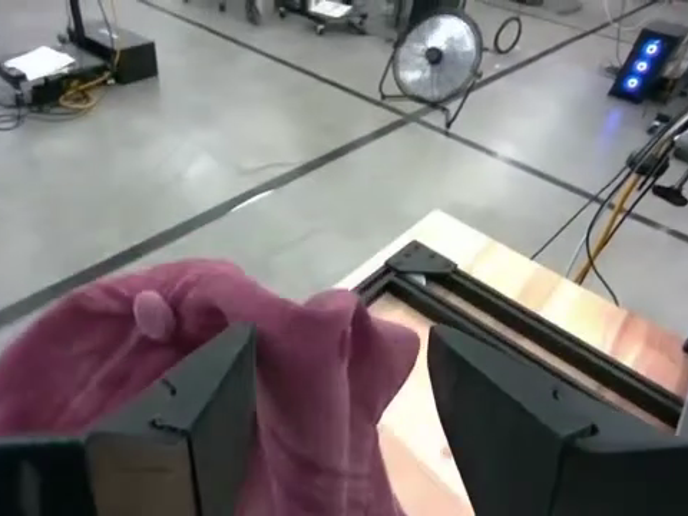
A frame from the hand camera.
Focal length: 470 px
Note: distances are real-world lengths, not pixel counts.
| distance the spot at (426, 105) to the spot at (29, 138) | 2.22 meters. |
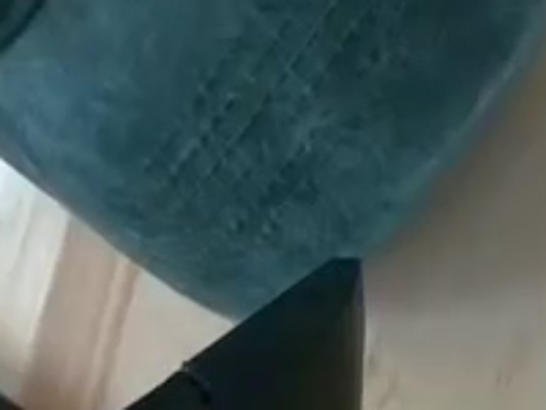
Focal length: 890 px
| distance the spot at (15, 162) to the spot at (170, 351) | 0.07 meters. |
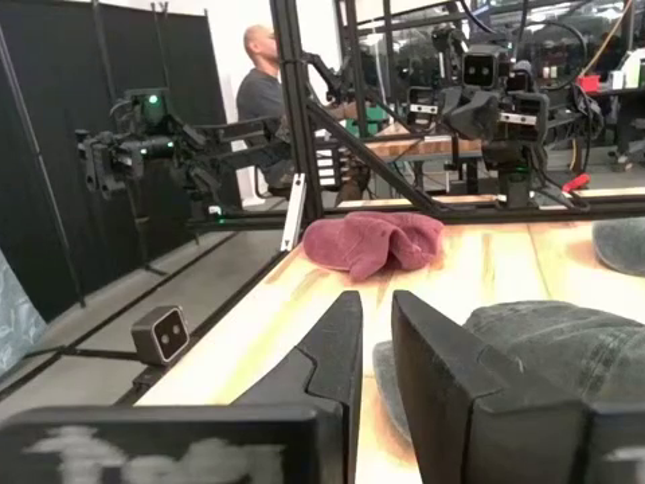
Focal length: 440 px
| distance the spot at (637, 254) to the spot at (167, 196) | 3.11 meters. |
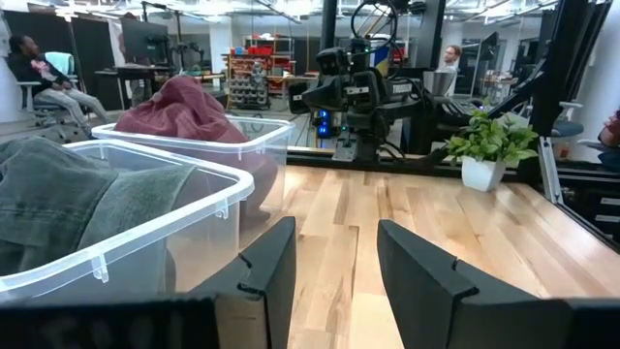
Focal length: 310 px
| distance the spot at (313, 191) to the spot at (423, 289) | 0.56 meters. |
